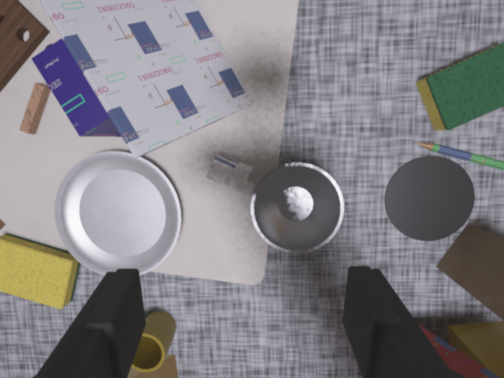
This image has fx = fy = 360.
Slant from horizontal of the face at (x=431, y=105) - 90°
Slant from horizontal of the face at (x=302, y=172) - 50°
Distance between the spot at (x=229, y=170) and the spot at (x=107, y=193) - 173 mm
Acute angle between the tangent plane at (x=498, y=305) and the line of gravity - 0°
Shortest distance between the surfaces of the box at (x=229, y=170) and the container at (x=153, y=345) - 194 mm
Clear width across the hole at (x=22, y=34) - 16 mm
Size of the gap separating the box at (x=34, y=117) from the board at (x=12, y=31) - 33 mm
